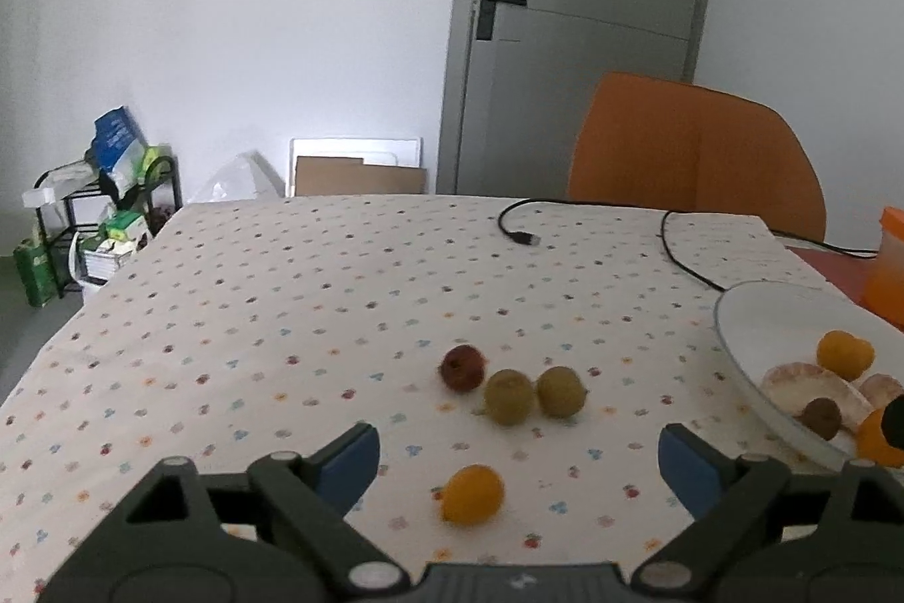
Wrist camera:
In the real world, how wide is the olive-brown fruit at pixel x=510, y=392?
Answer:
2.4 cm
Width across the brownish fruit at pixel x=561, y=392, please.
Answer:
2.4 cm
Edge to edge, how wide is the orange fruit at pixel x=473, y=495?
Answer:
2.5 cm
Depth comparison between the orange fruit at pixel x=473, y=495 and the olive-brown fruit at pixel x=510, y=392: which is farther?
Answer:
The olive-brown fruit
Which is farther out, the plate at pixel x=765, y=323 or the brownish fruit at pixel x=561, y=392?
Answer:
The plate
